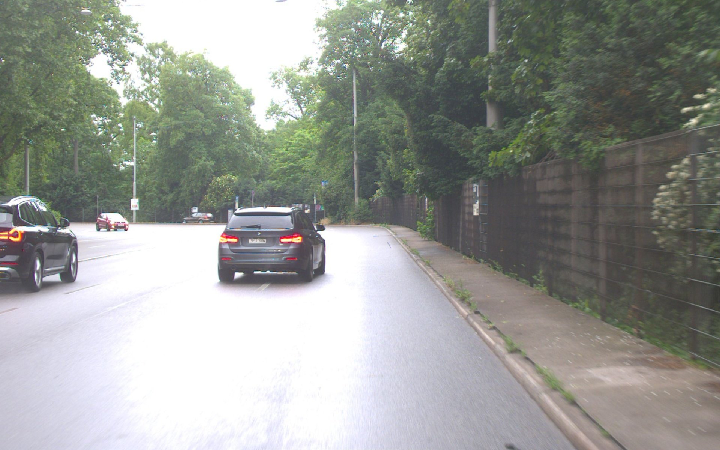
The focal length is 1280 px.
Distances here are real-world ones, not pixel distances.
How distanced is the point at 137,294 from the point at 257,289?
2263mm

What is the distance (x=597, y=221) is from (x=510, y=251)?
362 inches

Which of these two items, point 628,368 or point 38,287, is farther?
point 38,287

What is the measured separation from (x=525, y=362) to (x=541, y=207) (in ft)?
30.4

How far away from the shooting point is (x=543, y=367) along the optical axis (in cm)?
1098

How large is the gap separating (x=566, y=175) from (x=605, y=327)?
4451mm

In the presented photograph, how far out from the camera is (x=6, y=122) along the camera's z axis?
7796 cm

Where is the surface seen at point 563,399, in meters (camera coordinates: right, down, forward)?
(1.48, 1.29, 9.29)

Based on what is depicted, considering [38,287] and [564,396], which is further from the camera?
[38,287]

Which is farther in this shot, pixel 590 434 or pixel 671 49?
pixel 671 49

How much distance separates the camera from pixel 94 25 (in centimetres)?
7100

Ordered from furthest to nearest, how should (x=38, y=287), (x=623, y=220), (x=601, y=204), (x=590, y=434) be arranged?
(x=38, y=287)
(x=601, y=204)
(x=623, y=220)
(x=590, y=434)

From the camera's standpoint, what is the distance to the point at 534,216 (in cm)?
2135

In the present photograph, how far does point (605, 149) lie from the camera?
14.2 m

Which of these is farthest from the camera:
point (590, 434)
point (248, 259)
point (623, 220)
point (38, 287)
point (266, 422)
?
point (248, 259)

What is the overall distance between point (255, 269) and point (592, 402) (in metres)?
15.4

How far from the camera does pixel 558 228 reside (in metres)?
18.7

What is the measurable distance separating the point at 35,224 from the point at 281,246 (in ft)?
15.4

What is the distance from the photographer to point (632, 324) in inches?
598

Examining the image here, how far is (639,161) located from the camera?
12.9m

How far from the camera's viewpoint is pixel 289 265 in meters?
23.4

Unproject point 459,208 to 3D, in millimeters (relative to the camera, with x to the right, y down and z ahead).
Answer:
(3101, -366, 39015)

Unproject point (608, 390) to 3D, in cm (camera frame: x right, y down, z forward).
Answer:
(183, 123, 937)
